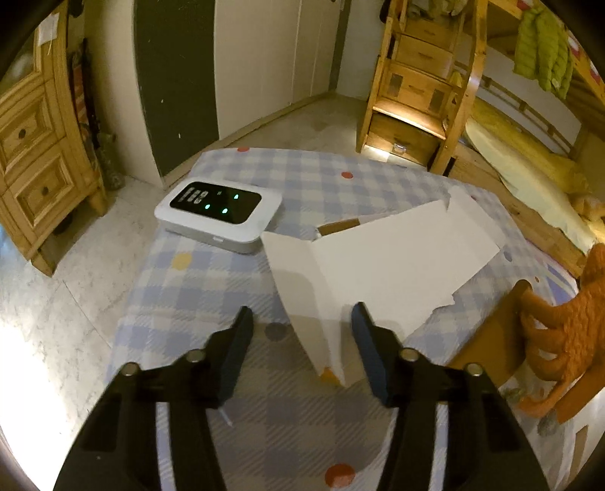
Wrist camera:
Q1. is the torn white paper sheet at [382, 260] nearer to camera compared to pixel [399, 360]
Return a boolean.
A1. False

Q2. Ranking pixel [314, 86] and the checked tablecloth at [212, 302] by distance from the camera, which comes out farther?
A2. Pixel [314, 86]

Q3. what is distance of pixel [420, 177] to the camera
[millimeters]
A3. Roughly 250 millimeters

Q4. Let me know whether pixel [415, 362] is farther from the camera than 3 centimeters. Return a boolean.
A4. True

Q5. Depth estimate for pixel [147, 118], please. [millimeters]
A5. Roughly 577 millimeters

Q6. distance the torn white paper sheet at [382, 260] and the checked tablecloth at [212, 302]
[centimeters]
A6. Roughly 11.5 centimeters

